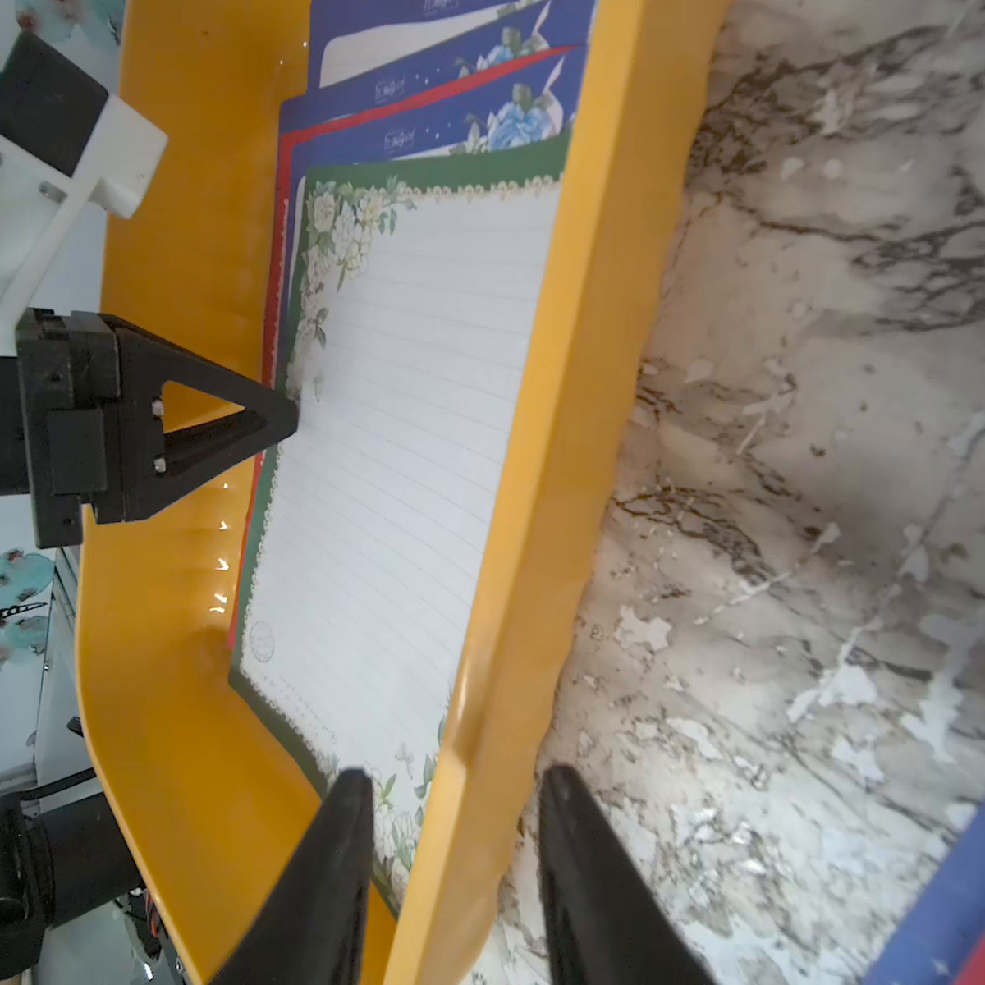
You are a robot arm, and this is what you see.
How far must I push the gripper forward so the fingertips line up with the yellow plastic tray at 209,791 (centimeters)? Still 10.4 cm.
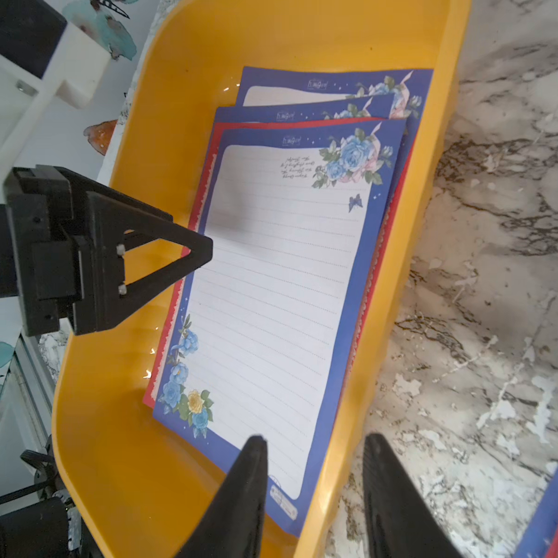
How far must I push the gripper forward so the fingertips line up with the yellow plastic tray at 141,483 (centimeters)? Still 8.4 cm.
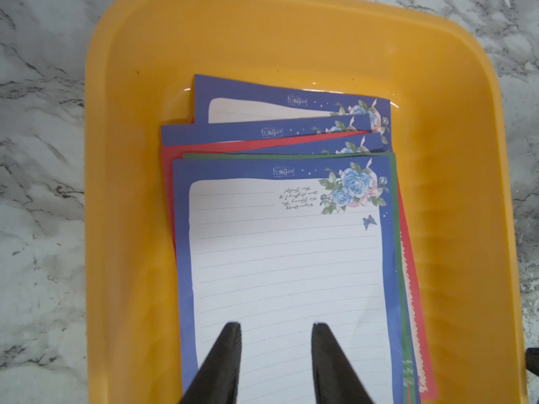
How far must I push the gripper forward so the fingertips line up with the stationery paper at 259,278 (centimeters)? Still 7.7 cm.
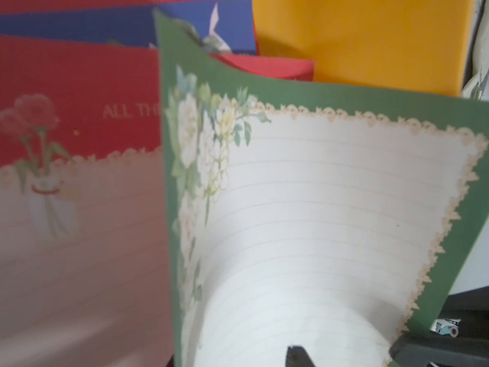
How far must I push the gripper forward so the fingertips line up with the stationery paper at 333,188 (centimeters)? Still 4.2 cm.
